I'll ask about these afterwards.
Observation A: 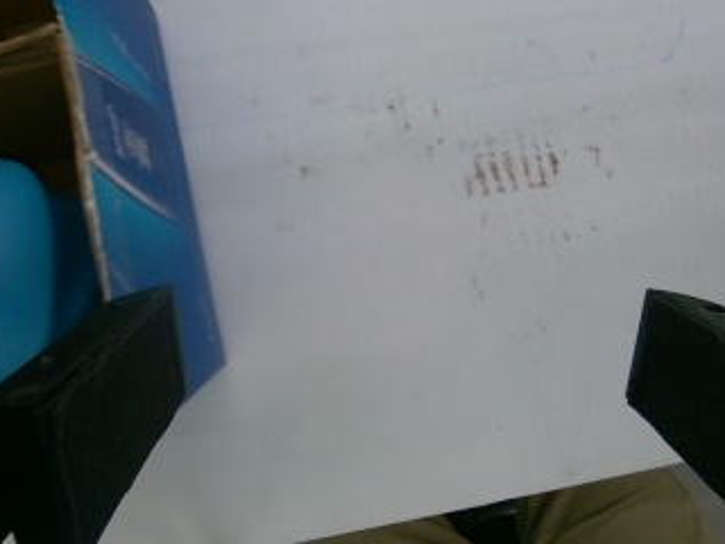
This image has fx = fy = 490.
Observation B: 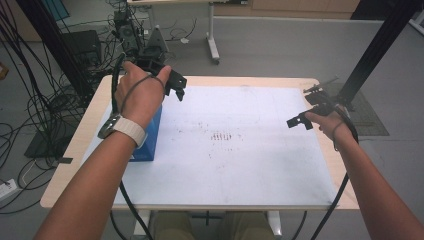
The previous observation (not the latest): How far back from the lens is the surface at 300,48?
around 34.0cm
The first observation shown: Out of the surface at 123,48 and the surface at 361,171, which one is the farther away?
the surface at 361,171
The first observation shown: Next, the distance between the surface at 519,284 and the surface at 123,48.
around 28.7cm
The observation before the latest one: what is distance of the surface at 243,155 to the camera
around 33.7cm
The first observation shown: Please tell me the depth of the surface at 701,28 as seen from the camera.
around 37.1cm
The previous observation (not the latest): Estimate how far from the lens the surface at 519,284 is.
around 35.9cm
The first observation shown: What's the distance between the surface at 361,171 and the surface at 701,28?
around 28.1cm
